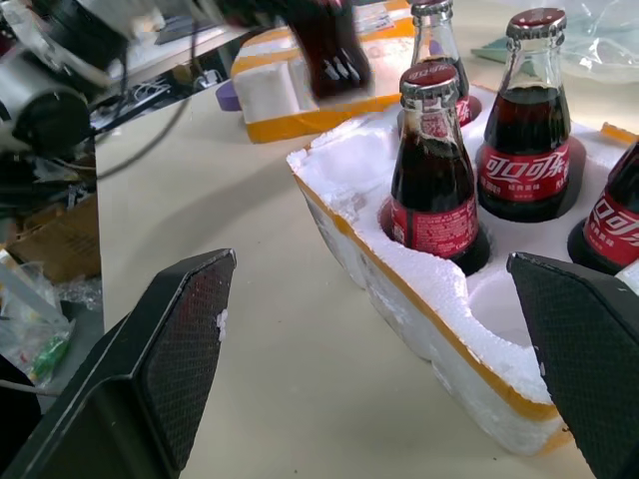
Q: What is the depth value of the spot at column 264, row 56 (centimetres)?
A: Relative to the camera, the spot at column 264, row 56 sits at a depth of 49.9 centimeters.
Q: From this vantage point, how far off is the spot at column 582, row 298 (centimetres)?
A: Seen from the camera, the spot at column 582, row 298 lies at a depth of 7.2 centimeters.
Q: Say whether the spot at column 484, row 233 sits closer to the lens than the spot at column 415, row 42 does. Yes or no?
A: Yes
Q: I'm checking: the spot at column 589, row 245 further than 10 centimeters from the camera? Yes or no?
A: Yes
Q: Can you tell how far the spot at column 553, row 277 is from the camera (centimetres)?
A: The estimated depth of the spot at column 553, row 277 from the camera is 8.2 centimeters.
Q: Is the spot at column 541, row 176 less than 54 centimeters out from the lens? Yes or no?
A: Yes
